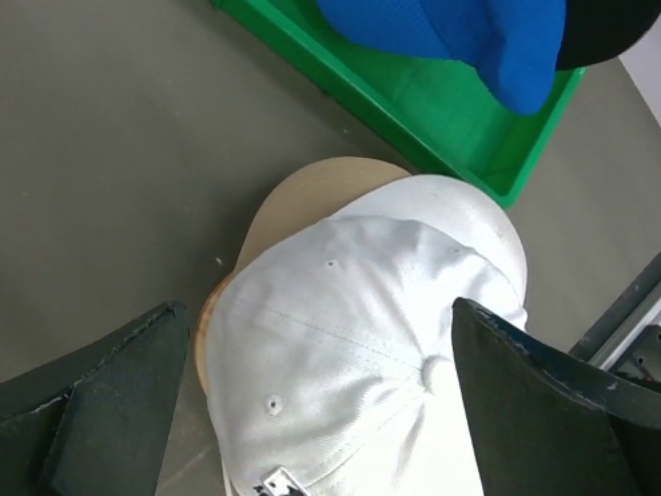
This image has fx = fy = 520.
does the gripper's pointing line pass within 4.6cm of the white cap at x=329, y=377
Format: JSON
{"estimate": false}
